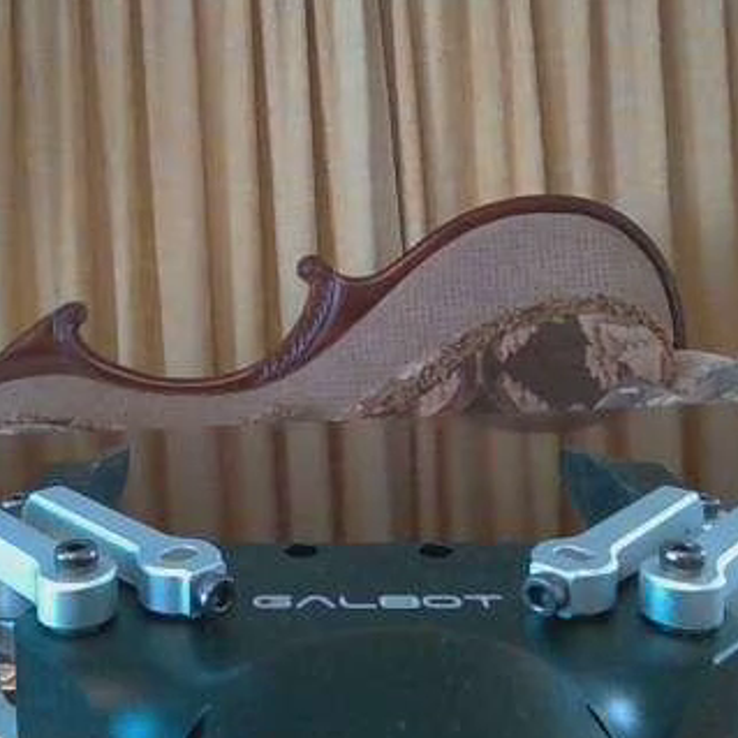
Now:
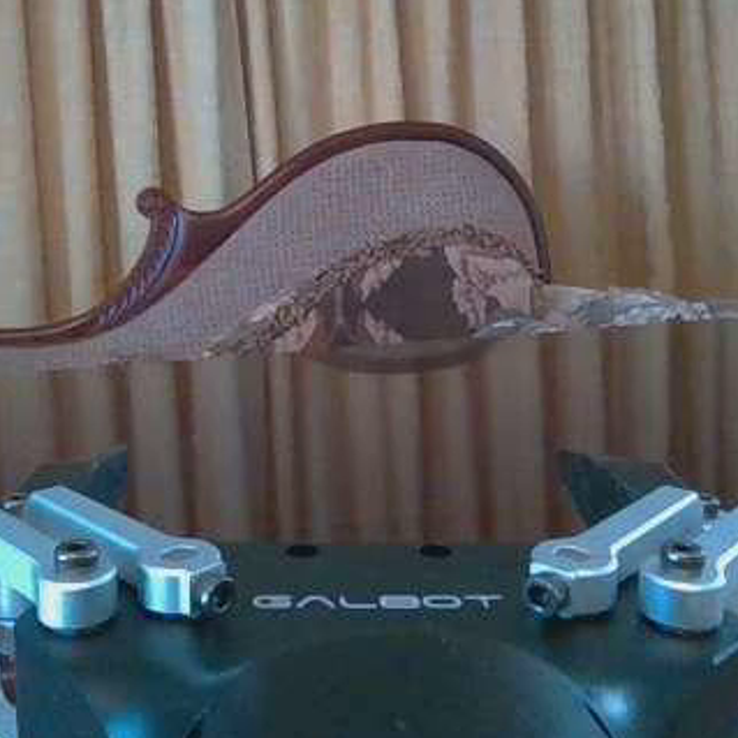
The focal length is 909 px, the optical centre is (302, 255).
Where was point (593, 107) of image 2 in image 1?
[735, 174]
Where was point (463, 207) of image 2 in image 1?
[598, 276]
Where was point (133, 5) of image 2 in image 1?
[294, 87]
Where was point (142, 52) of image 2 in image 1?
[301, 128]
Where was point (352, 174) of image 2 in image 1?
[494, 244]
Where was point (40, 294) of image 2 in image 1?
[209, 348]
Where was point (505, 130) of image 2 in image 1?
[645, 199]
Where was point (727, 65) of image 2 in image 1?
out of view
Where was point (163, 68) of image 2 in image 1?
[320, 142]
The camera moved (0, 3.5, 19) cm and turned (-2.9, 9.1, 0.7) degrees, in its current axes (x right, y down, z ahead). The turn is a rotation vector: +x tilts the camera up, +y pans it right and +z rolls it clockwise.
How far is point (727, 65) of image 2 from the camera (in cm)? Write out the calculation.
Same point in image 1: out of view, so can't triangulate
Depth by eye ≈ 246.7 cm
